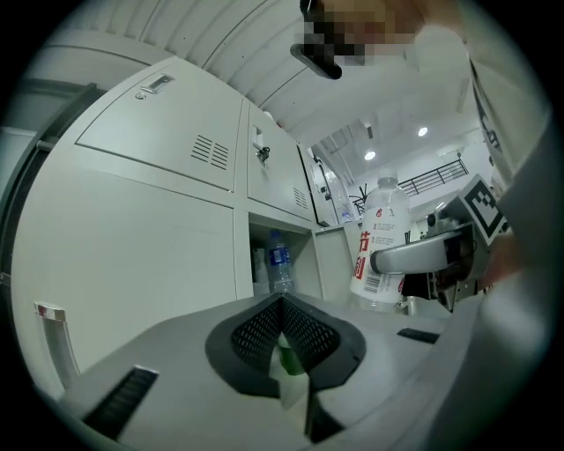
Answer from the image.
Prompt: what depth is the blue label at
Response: 38.3 centimeters

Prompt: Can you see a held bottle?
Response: Yes

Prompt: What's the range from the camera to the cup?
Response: Not in view

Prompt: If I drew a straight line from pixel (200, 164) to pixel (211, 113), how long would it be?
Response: 16.4 centimeters

